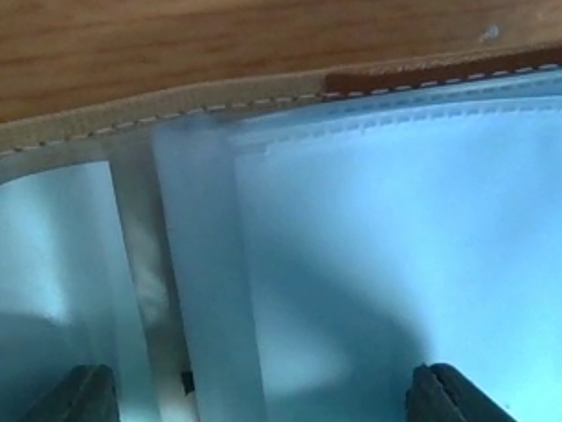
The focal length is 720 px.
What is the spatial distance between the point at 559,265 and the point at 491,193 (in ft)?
0.07

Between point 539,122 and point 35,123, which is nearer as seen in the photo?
point 35,123

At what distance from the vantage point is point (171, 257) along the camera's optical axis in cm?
9.7

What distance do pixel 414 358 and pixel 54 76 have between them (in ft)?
0.22

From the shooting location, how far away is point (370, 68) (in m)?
0.11

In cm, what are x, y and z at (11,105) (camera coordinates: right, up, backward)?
(-3.3, 1.3, -8.6)

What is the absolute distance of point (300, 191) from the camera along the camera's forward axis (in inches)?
3.83

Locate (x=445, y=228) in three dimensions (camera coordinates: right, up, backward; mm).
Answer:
(24, -2, -109)

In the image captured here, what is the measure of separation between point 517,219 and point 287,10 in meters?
0.05

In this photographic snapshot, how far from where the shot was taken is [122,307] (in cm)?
9.6

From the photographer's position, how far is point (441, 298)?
112 mm

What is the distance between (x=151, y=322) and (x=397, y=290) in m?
0.04

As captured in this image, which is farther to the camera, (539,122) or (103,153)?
(539,122)

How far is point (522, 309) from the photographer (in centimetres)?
12.1

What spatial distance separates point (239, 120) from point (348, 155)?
1.6 centimetres

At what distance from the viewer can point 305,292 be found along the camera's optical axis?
10.2 centimetres

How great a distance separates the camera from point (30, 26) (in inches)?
3.30

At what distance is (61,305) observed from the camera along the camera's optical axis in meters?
0.09

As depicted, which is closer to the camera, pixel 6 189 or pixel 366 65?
pixel 6 189

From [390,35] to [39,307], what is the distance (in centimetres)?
6.2

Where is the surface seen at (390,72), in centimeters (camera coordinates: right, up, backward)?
(1.6, 2.1, -10.8)
